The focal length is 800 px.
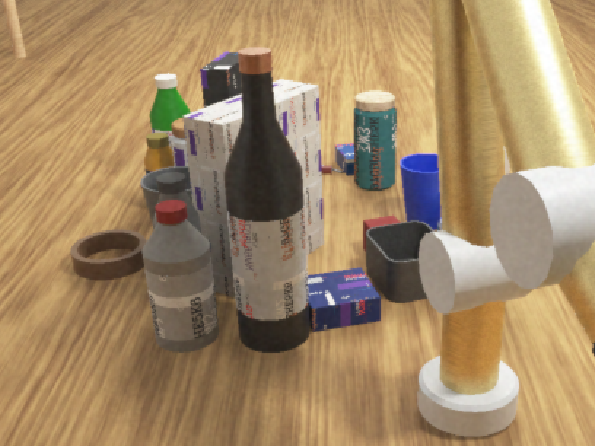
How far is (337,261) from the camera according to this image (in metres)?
1.00

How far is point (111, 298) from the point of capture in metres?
0.94

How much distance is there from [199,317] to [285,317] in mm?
89

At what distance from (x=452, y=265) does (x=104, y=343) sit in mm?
414

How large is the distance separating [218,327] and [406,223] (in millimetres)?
269

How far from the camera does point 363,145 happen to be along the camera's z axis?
1167 mm

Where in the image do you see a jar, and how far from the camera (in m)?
[375,140], 1.158 m

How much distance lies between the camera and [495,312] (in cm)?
65.8

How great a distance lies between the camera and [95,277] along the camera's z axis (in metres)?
0.98

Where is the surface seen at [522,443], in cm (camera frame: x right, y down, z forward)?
(19.6, 19.2, 68.0)

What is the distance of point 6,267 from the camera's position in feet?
3.37

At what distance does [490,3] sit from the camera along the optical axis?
0.51 meters

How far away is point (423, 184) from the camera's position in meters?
1.03

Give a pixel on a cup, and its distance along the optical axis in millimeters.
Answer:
(422,188), 1036 millimeters

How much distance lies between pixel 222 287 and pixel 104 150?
0.57 meters

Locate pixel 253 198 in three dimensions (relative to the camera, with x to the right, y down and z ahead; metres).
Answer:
(-0.041, -0.022, 0.753)

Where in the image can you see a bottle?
(266,219)
